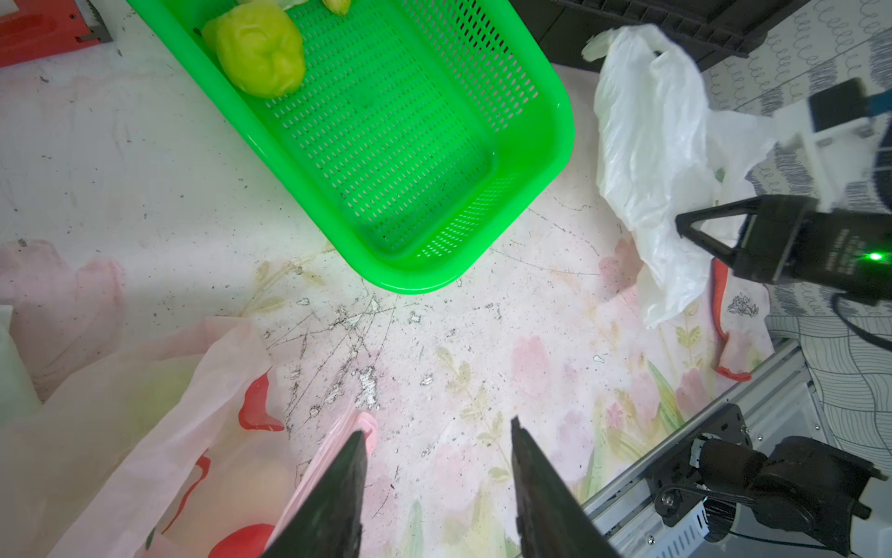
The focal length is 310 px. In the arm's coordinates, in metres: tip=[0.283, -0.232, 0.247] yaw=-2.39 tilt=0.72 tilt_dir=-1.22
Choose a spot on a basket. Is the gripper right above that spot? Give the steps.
Basket: at (416, 142)
Going straight down, the gripper lands at: (363, 369)
Offset right in the picture: about 0.047 m
Offset up in the picture: about 0.230 m
Picture right, in the arm's axes = (cos(yaw), sin(yaw)) = (cos(-2.39), sin(-2.39)) = (-0.731, -0.683)
Picture up, in the arm's axes = (-sin(yaw), cos(yaw)) = (0.683, -0.731)
Move = offset right * picture right + offset up * picture up = 0.047 * (-0.731, -0.683) + 0.230 * (0.683, -0.731) = (0.123, -0.200) m
Goal = tip + move = (0.283, -0.232) + (0.123, -0.200) = (0.406, -0.432) m
Length of the move = sqrt(0.123^2 + (-0.200)^2) = 0.235 m
Lined up (within 0.02 m)? 0.235 >= 0.02, so no
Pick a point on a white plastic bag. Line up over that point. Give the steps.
White plastic bag: at (673, 146)
Going straight down, the gripper lands at: (363, 369)
Offset right in the picture: about 0.298 m
Offset up in the picture: about 0.214 m
Picture right, in the arm's axes = (cos(yaw), sin(yaw)) = (cos(-2.39), sin(-2.39)) = (-0.731, -0.683)
Picture up, in the arm's axes = (-sin(yaw), cos(yaw)) = (0.683, -0.731)
Move = offset right * picture right + offset up * picture up = 0.298 * (-0.731, -0.683) + 0.214 * (0.683, -0.731) = (-0.072, -0.360) m
Goal = tip + move = (0.283, -0.232) + (-0.072, -0.360) = (0.211, -0.592) m
Length of the move = sqrt((-0.072)^2 + (-0.360)^2) = 0.367 m
Lined up already (within 0.02 m)? 0.367 >= 0.02, so no
